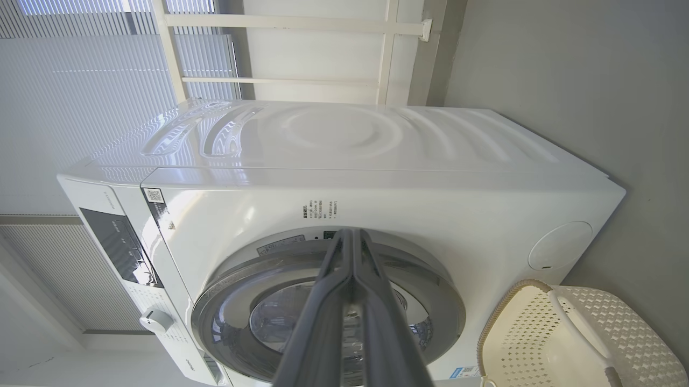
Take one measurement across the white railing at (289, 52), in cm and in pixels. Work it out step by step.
Physical size ≈ 78.6 cm
Edge pixels: (163, 52), (392, 52)
Size in pixels = 392 - 163 = 229 px
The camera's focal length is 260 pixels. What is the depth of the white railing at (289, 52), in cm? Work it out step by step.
Distance from the camera = focal length · physical size / size in pixels = 260 · 78.6 / 229 = 89.2 cm
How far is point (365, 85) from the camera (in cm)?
100.4
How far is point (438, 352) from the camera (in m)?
0.48
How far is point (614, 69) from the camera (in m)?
0.38
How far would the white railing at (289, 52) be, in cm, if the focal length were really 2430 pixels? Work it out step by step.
Distance from the camera = focal length · physical size / size in pixels = 2430 · 78.6 / 229 = 834.1 cm
